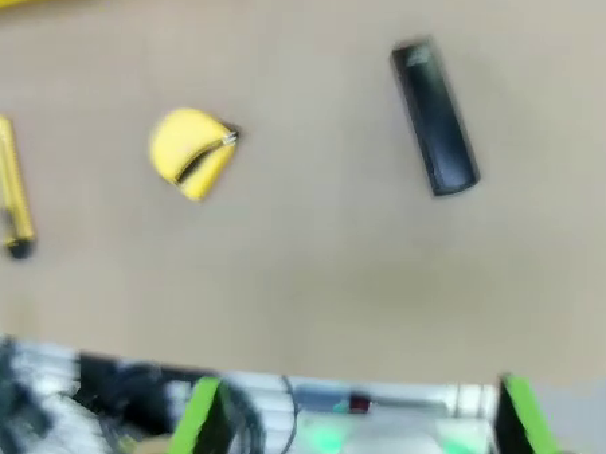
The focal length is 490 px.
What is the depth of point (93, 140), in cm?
37.7
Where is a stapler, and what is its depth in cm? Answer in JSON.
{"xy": [436, 118], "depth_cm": 32.2}
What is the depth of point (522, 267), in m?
0.389
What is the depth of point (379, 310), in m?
0.398
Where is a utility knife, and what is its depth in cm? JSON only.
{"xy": [10, 180], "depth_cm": 37.6}
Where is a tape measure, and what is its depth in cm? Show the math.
Position in the image: (195, 152)
Edges: (167, 182), (212, 114)
Size in pixels = √((212 − 167)² + (182 − 114)²) = 82 px
Actual size ≈ 6.3 cm
Depth = focal length × actual size ÷ size in pixels = 490 × 6.3 ÷ 82 = 37.6 cm
